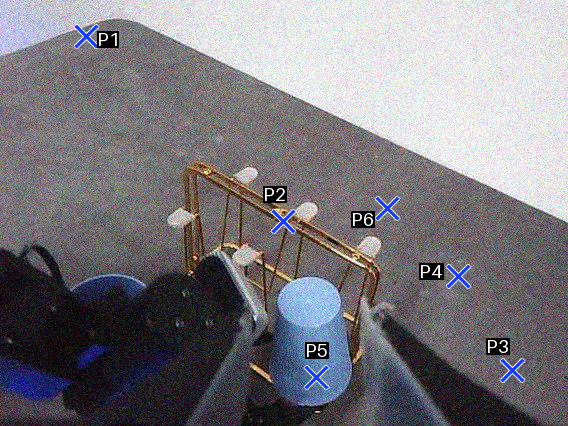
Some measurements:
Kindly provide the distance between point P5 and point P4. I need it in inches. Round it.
12
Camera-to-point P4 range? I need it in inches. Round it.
28
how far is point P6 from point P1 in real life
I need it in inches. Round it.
26
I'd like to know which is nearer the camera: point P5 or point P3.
point P5
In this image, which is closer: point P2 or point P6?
point P2
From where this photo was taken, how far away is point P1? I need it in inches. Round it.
42
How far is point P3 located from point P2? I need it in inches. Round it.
13
